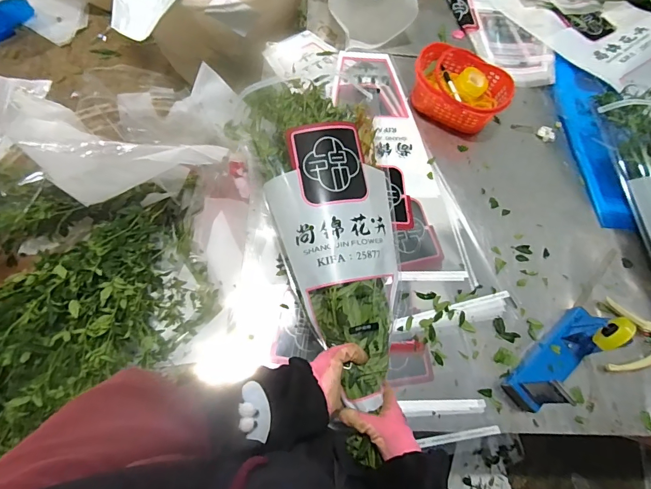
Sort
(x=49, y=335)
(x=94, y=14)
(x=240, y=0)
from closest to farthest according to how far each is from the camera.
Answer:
(x=49, y=335) < (x=240, y=0) < (x=94, y=14)

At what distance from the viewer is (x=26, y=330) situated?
77.1 centimetres

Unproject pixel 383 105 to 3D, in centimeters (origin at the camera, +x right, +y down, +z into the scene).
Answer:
(12.5, -30.2, 85.4)

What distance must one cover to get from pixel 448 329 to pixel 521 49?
71.0cm

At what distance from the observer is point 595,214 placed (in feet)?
2.68

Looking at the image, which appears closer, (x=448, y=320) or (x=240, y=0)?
(x=448, y=320)

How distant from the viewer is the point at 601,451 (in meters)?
1.38

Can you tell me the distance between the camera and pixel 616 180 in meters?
0.84

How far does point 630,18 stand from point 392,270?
3.102 ft

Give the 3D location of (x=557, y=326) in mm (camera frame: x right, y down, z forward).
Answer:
(424, 150, 718)

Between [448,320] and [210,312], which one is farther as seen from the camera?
[210,312]

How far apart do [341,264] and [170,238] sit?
0.77 meters

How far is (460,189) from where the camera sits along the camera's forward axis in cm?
80.1

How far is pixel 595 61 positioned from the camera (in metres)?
0.93

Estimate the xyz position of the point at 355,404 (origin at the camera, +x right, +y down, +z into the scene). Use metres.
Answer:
(0.041, 0.219, 0.540)

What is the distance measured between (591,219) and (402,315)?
1.503 feet

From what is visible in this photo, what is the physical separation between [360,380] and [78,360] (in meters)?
0.58

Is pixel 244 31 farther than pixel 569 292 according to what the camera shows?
Yes

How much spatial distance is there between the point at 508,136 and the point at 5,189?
3.845ft

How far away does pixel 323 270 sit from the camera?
0.58m

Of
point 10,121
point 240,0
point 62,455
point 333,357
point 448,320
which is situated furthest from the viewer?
point 240,0

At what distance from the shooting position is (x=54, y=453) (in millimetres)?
222

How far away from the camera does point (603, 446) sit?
4.555 feet
